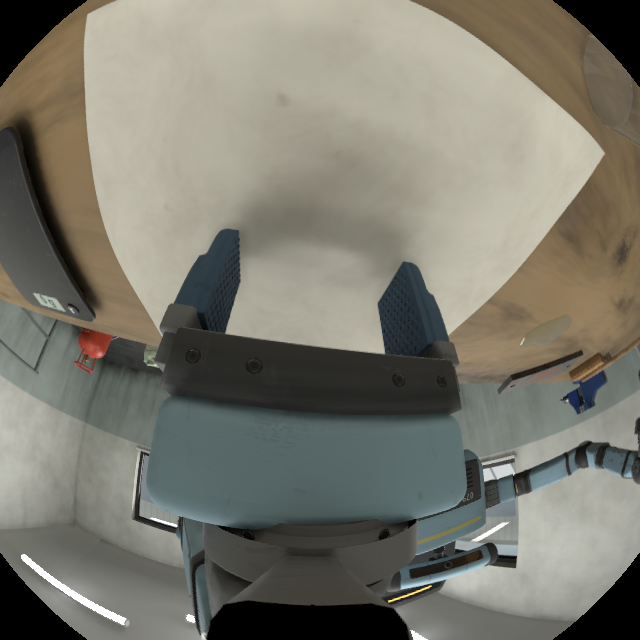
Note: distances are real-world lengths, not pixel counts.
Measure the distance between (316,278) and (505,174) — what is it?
136 mm

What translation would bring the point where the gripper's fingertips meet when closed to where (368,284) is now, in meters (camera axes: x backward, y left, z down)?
(-0.033, -0.035, 0.003)

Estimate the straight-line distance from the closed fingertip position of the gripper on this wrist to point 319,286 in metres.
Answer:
0.036

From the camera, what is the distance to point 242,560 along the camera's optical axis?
31 mm

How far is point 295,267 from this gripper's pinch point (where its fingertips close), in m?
0.026

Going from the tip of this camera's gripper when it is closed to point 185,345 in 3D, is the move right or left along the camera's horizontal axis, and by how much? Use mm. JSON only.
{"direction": "left", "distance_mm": 37}

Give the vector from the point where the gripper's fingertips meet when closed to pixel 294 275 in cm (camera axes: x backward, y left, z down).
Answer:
(-2.7, 1.6, -0.2)

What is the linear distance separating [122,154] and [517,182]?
0.218m

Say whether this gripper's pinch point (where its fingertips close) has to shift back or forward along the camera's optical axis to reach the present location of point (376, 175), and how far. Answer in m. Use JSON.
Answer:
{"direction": "back", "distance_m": 0.030}

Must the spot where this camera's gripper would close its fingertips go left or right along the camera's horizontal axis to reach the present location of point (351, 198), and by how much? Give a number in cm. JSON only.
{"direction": "right", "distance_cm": 1.7}

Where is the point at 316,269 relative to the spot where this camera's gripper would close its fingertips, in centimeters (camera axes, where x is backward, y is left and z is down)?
(-2.3, 0.1, -0.5)

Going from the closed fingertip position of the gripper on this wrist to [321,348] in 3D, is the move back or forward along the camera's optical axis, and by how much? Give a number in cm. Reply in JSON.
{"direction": "back", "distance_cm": 5.8}

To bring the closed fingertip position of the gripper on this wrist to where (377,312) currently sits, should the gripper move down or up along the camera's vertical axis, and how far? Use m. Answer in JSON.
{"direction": "down", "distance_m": 0.022}

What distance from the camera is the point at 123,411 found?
2.450 metres

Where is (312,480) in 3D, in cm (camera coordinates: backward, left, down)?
(-4.7, 0.2, 3.8)

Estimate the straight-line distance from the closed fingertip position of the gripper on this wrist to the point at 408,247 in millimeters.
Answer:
58

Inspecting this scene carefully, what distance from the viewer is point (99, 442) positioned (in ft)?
6.690

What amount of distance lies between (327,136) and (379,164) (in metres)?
0.028

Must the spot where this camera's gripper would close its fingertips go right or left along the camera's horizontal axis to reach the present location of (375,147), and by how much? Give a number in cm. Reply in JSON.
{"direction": "right", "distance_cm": 2.7}

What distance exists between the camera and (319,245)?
0.444 feet
